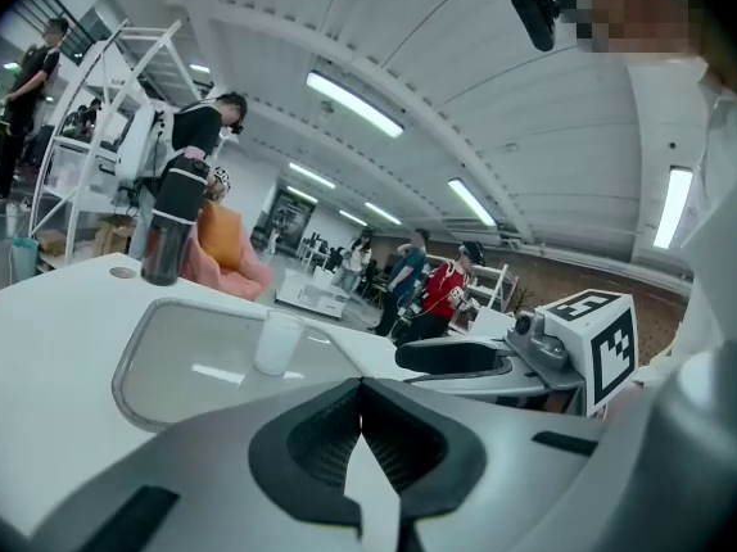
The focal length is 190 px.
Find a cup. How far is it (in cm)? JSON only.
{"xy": [277, 343], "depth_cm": 24.4}
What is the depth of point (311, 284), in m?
2.635
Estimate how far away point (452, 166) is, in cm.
260.4
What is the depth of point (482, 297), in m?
3.650
